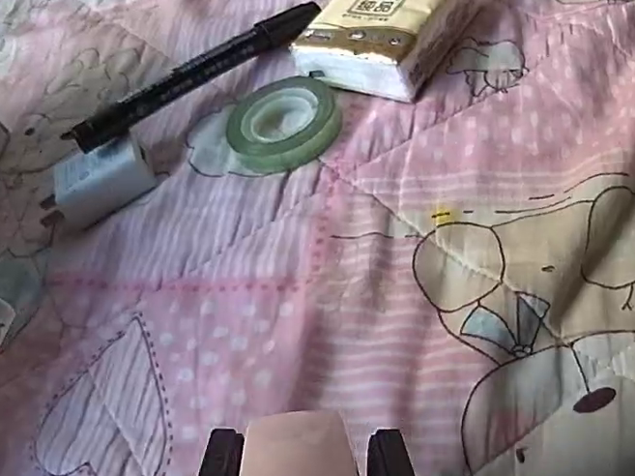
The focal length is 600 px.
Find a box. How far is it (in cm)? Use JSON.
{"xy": [385, 29], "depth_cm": 21.9}
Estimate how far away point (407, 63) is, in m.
0.214
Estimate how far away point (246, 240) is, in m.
0.220
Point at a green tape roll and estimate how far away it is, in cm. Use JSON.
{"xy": [283, 125], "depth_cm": 24.0}
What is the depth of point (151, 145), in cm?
27.1
